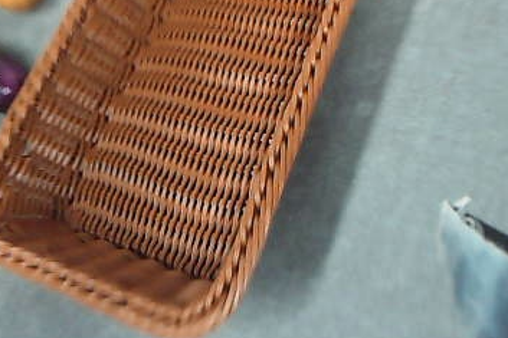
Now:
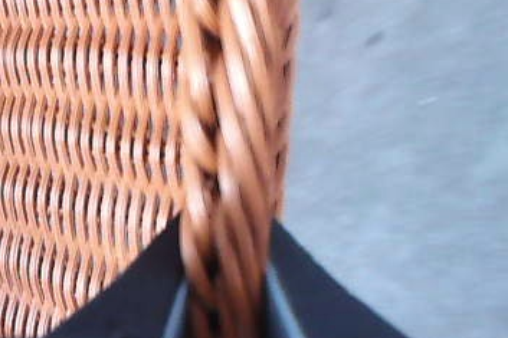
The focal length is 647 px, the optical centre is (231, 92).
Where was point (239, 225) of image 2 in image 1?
moved
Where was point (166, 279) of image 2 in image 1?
on the gripper
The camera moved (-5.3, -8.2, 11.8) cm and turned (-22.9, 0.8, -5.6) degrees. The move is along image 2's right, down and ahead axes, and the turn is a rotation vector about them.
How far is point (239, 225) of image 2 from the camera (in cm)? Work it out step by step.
Match in image 1: it moved, so can't triangulate
Depth by eye ≈ 9.4 cm
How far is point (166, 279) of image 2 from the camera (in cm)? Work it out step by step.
Match in image 1: it moves with the camera, so can't triangulate
Depth by eye ≈ 9.5 cm
